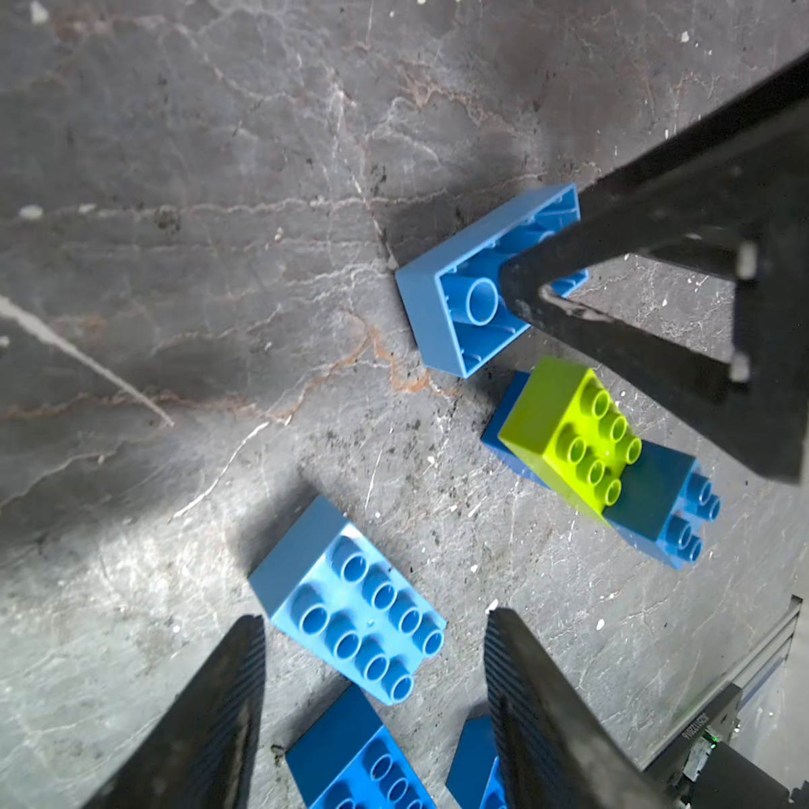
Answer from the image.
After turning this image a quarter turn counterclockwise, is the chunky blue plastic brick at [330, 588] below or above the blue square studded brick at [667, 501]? below
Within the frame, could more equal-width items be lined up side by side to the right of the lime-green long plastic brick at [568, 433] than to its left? no
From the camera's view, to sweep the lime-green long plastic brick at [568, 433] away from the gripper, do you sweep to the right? yes
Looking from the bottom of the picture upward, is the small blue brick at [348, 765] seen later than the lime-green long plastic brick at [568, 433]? no
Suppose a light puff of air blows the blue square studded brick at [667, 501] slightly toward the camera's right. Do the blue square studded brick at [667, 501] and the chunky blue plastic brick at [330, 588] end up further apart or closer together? further apart
